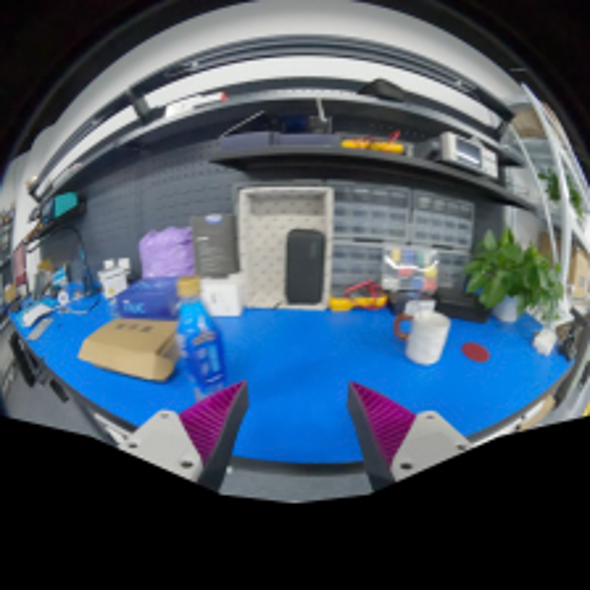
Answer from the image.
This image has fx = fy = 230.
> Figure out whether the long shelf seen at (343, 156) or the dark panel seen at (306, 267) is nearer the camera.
the long shelf
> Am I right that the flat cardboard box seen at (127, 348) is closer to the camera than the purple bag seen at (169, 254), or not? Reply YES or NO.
YES
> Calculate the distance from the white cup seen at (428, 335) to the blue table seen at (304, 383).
255 millimetres
